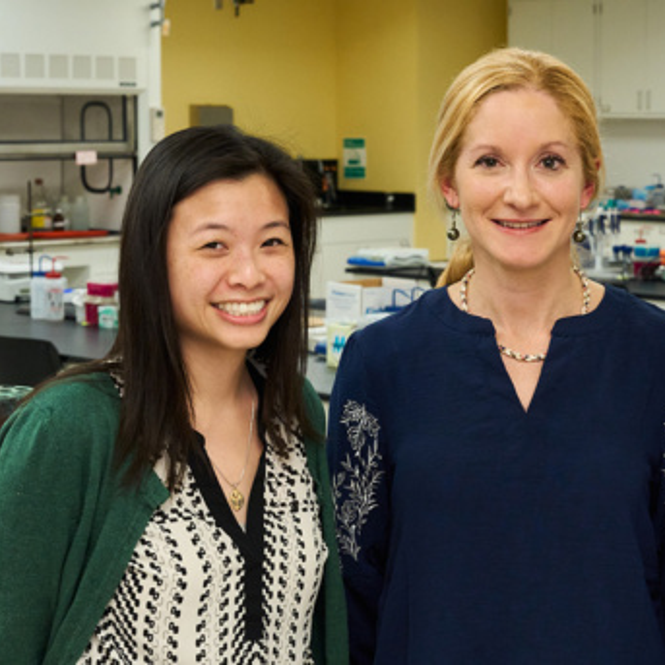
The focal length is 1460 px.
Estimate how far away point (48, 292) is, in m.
5.78
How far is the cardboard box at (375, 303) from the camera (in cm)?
505.9
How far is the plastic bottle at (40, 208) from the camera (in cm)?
833.2
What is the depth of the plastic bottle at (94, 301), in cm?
566.8
